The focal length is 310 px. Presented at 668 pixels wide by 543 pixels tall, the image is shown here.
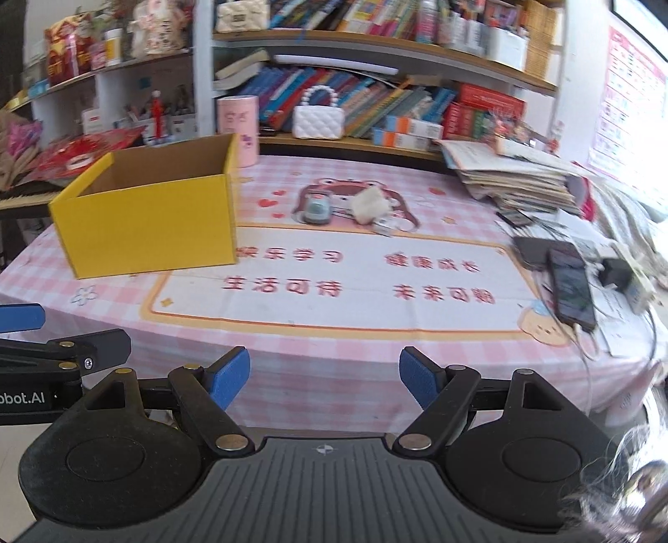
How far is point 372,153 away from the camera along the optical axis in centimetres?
75.3

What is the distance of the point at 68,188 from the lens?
11.74 inches

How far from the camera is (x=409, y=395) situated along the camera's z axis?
11.90 inches

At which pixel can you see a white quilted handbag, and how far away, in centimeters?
(318,121), 70.9 centimeters

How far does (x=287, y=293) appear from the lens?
1.131ft

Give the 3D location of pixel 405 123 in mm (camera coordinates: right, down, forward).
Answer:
(210, -391, 704)

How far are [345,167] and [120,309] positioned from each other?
56.4cm

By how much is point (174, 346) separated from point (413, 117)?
77.1 centimetres

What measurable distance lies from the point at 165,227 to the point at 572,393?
21.84 inches

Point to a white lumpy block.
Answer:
(369, 204)

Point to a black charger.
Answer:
[617, 273]

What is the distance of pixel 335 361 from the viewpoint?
28.3 cm

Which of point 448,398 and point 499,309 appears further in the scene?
point 499,309

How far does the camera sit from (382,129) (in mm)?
727

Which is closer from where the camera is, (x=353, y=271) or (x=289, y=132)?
(x=353, y=271)

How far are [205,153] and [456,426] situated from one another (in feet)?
1.73

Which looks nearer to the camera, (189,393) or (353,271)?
(189,393)

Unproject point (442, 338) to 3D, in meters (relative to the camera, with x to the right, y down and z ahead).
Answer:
(0.125, 0.064, 0.305)

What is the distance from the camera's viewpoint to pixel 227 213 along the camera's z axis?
0.33 m

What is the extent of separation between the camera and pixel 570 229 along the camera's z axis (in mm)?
514
